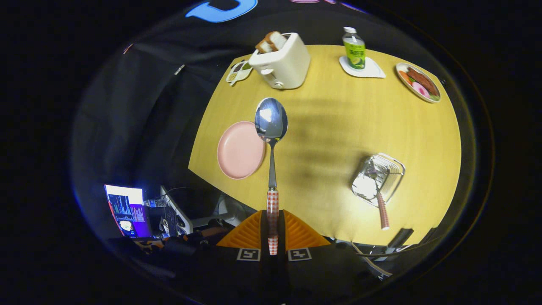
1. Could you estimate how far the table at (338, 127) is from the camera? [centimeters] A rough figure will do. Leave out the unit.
31
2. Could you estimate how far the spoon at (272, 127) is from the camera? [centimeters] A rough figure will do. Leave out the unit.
14
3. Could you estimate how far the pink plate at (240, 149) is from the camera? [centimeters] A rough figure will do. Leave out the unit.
45
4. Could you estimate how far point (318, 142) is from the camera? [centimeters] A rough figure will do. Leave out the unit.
34
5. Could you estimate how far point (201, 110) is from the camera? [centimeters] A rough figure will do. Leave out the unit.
89
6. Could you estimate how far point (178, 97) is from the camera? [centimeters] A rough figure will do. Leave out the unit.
70
